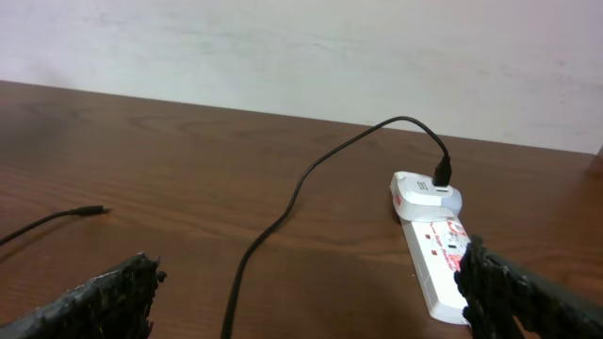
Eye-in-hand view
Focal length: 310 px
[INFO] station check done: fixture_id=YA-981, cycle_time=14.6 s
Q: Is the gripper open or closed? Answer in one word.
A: Open
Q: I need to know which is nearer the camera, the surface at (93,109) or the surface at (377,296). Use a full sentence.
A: For the surface at (93,109) versus the surface at (377,296), closer to the camera is the surface at (377,296).
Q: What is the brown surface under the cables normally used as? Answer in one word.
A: Table
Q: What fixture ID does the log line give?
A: YA-981
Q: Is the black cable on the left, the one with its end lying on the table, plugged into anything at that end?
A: No, that end is lying loose on the table.
